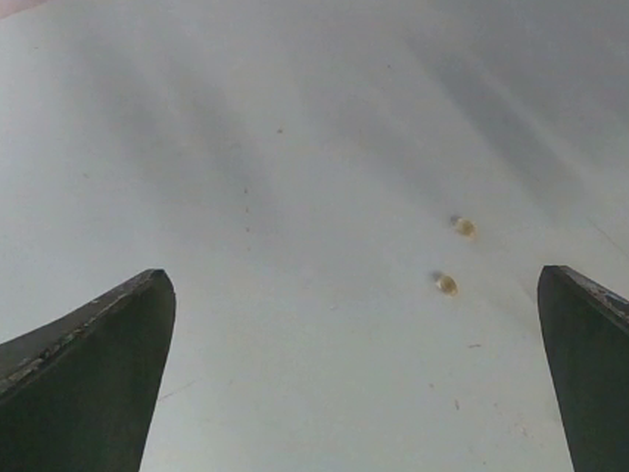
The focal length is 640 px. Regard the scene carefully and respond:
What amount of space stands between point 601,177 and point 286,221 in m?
0.222

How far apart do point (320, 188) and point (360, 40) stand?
5.96 inches

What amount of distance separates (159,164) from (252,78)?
103 millimetres

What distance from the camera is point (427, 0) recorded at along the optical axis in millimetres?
538

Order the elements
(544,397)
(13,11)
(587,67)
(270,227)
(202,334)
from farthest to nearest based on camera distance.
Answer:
(13,11)
(587,67)
(270,227)
(202,334)
(544,397)

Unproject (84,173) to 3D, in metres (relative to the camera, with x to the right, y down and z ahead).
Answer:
(-0.167, -0.047, 0.475)

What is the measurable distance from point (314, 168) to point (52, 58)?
0.259 m

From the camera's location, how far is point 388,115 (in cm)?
47.5

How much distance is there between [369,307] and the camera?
1.306 feet

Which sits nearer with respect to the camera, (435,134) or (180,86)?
(435,134)

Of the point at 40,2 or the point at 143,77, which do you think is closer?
the point at 143,77

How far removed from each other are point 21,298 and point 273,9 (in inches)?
12.17

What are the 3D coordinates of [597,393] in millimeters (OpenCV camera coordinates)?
(50, 28, 111)

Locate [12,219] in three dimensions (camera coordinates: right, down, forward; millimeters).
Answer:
(-211, -13, 460)

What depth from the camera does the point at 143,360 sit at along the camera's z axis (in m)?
0.134

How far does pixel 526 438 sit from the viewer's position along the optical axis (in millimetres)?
349

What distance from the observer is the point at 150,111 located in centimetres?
50.1

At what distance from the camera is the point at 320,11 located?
0.543 meters

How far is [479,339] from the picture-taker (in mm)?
379

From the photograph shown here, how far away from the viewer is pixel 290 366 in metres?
0.384

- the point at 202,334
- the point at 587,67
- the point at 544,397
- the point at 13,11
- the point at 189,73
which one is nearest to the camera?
the point at 544,397

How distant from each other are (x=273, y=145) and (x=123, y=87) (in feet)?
0.467

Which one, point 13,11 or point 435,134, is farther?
point 13,11
